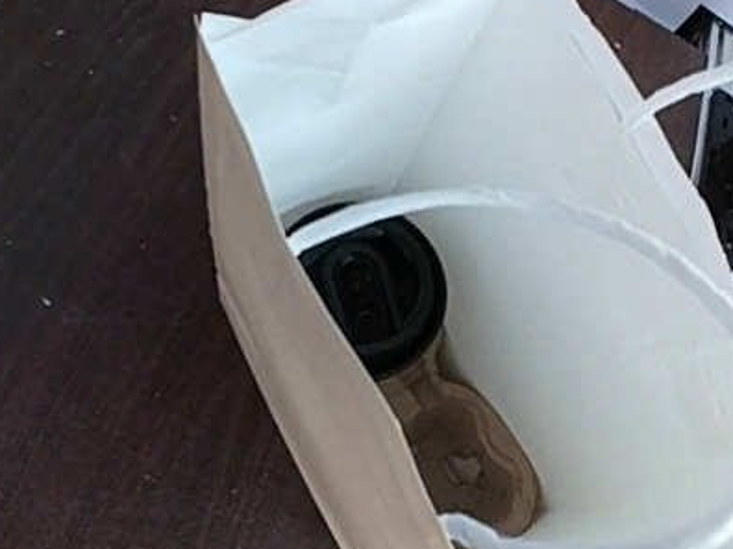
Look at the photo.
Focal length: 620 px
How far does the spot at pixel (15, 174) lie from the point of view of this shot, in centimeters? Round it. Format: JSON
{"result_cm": 40}
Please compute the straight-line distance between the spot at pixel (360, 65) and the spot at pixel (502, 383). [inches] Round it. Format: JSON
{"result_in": 8}
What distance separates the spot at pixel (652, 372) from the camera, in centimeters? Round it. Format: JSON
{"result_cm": 21}
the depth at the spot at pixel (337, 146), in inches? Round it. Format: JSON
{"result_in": 10}
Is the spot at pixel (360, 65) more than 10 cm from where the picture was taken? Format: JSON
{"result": true}
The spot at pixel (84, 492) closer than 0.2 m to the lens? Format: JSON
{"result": false}
